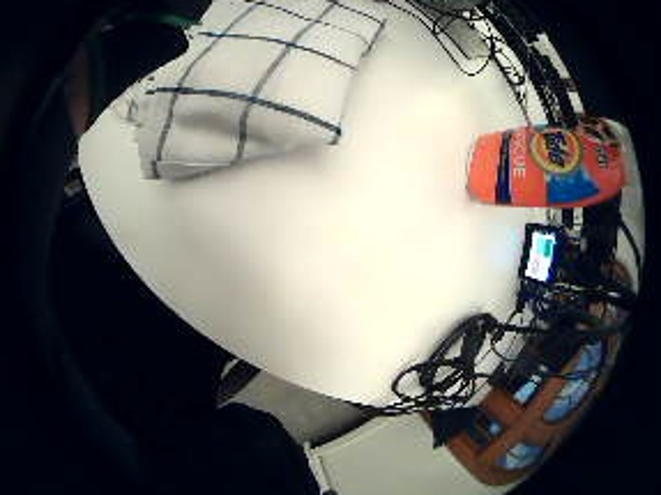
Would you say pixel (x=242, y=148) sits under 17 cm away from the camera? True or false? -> true
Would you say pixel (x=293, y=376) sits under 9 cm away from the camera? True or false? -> false
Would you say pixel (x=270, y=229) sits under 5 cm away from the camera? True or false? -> false
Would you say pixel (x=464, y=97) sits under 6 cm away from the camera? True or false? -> false
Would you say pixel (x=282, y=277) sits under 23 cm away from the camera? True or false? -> true
